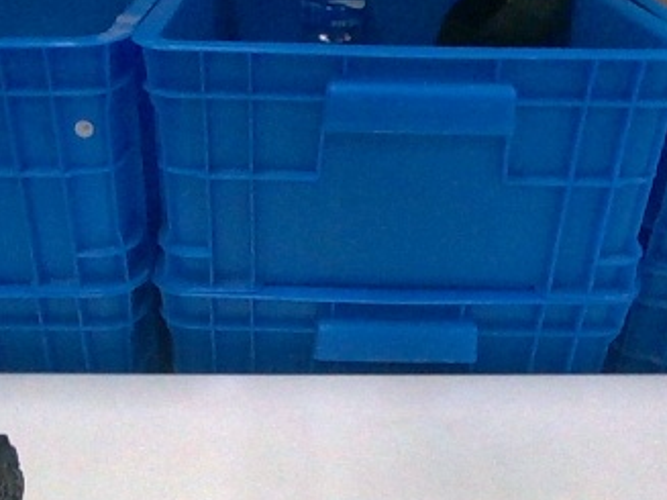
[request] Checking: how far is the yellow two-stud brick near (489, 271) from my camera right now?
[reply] No yellow two-stud brick in this image
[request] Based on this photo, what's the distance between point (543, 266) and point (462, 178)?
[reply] 8.3 centimeters
